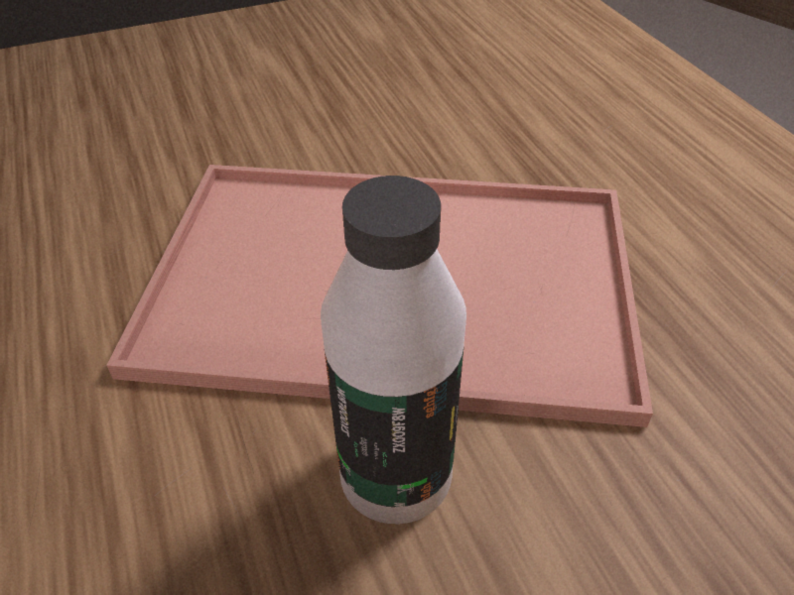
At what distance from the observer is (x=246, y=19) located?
0.657 meters

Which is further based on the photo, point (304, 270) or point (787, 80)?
point (787, 80)

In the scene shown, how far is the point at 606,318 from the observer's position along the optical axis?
1.270ft

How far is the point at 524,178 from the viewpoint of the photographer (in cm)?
48.1

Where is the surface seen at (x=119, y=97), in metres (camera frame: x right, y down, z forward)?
(-0.218, -0.157, 0.560)

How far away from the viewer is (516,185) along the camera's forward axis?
0.458m

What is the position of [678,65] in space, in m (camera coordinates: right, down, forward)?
(0.233, -0.192, 0.589)

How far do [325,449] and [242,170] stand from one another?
0.719ft

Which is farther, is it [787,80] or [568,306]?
[787,80]

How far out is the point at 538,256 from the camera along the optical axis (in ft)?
1.387

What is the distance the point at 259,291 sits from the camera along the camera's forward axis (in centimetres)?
40.4

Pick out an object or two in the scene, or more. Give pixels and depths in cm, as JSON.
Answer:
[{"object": "tray", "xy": [493, 246], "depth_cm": 42.9}]

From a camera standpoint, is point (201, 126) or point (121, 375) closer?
point (121, 375)

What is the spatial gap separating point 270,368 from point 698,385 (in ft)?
0.711

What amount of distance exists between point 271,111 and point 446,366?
362mm

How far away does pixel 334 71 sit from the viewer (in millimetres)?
587

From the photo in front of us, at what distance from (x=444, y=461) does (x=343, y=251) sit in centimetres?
17.5

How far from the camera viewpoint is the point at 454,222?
445 mm
